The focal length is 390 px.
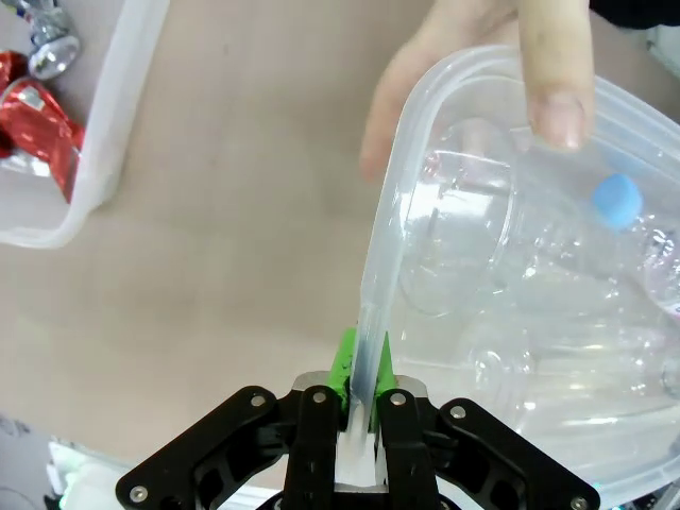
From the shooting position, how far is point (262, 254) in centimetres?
30.9

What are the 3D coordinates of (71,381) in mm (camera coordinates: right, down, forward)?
(-281, 127, 320)

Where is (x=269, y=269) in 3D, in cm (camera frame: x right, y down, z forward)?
(-5.8, 0.7, 31.3)

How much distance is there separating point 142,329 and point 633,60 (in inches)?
22.99

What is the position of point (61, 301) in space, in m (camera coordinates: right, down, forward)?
(-0.266, 0.039, 0.298)

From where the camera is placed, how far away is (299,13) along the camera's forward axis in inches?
10.40

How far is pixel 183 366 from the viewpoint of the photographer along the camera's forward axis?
327 millimetres

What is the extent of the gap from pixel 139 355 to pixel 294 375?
0.487 ft

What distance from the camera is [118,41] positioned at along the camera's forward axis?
250mm

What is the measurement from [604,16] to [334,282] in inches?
15.94

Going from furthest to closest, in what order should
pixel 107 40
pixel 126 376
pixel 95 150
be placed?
pixel 126 376
pixel 107 40
pixel 95 150

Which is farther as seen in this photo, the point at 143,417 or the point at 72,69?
the point at 143,417

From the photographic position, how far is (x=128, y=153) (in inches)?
10.86

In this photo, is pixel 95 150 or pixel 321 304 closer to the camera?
pixel 95 150

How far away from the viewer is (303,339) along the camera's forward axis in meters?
0.332

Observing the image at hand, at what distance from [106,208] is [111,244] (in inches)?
1.24

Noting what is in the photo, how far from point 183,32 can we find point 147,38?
0.106 ft

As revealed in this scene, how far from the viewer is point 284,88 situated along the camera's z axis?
27.9 cm

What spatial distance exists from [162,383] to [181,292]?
0.322 feet

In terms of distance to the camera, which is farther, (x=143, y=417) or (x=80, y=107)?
(x=143, y=417)

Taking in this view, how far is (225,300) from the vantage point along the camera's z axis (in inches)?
12.42

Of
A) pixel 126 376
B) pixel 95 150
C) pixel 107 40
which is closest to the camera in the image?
pixel 95 150

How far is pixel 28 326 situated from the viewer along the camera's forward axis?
300mm
